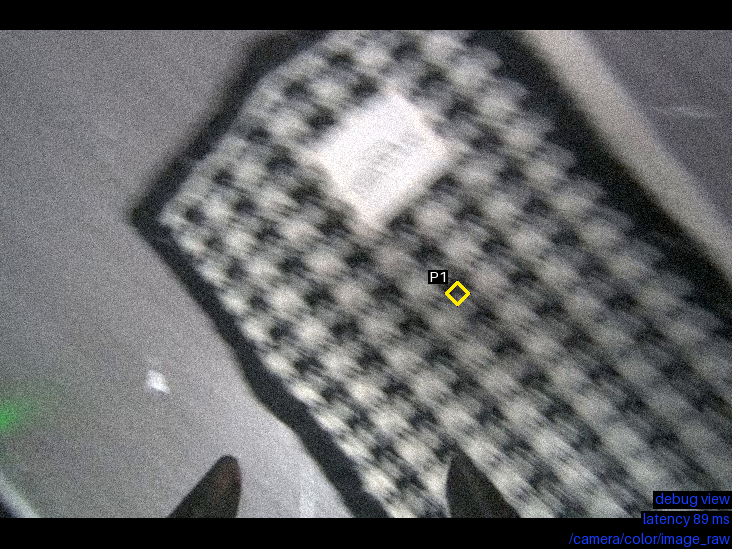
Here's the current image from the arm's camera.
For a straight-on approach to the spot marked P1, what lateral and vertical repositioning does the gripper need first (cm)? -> right 4.8, up 1.1
